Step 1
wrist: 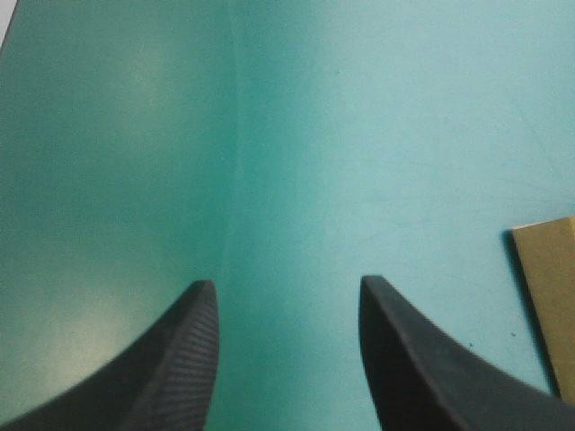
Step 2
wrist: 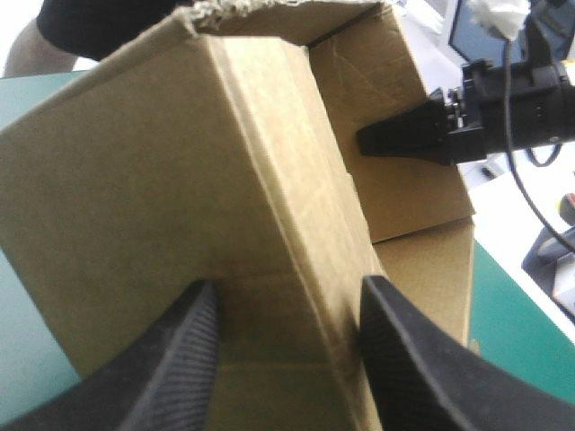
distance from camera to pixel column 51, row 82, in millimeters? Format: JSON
{"answer_mm": 469}
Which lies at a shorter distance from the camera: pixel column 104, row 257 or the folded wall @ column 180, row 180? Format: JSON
{"answer": "folded wall @ column 180, row 180"}
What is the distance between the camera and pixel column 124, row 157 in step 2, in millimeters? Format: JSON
{"answer_mm": 112}
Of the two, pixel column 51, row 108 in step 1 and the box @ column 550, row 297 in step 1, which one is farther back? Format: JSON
{"answer": "pixel column 51, row 108 in step 1"}
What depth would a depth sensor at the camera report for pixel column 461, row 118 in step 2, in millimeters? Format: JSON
{"answer_mm": 333}
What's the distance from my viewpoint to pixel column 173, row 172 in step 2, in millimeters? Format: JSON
{"answer_mm": 108}
